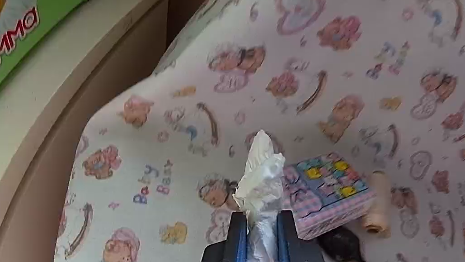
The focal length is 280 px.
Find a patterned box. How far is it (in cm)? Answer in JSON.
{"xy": [327, 193], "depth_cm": 17.9}
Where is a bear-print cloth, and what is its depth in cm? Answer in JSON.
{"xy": [385, 20], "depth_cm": 16.7}
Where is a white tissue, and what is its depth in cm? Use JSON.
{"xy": [259, 193], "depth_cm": 12.1}
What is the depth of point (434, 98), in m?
0.20
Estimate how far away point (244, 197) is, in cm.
12.3
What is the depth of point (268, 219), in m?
0.12
